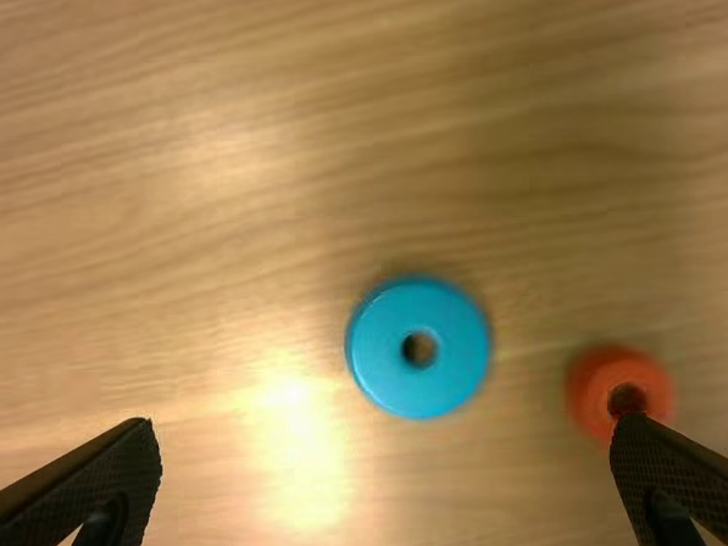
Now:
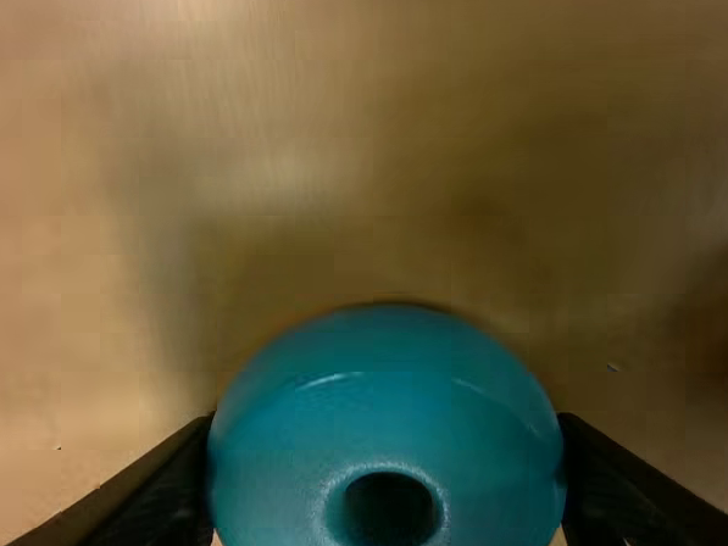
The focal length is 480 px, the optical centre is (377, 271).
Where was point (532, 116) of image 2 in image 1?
[455, 277]
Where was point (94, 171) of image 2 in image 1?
[303, 285]
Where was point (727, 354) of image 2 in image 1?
[541, 376]
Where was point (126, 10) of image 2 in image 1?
[327, 237]
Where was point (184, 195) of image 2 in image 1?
[333, 296]
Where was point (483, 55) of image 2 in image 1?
[439, 257]
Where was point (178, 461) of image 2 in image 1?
on the gripper
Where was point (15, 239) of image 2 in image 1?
[267, 308]
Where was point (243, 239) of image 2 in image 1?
[351, 314]
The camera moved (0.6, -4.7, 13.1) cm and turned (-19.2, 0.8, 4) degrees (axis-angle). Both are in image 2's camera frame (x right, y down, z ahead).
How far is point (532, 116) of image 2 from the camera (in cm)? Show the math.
Same point in image 1: (455, 277)
Lens distortion: small
Corrected for the turn = (455, 277) rotated by (19.2, -0.8, -4) degrees = (447, 105)
Shift in x = 447 - 532 = -85 px
Pixels from centre = 447 - 377 = 70 px
Depth = (focal length * move right - pixels from centre * move ahead) / shift = (480 * 0.6 - 70 * 13.1) / (-85) = (288 - 917) / (-85) = -629 / (-85) = 7.4 cm
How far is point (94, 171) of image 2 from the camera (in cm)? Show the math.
Same point in image 1: (303, 285)
Lens distortion: small
Corrected for the turn = (303, 285) rotated by (19.2, -0.8, -4) degrees = (288, 125)
Shift in x = 288 - 94 = 194 px
Pixels from centre = 288 - 377 = -89 px
Depth = (focal length * move right - pixels from centre * move ahead) / shift = (480 * 0.6 - (-89) * 13.1) / 194 = (288 - (-1165.9)) / 194 = 1453.9 / 194 = 7.5 cm
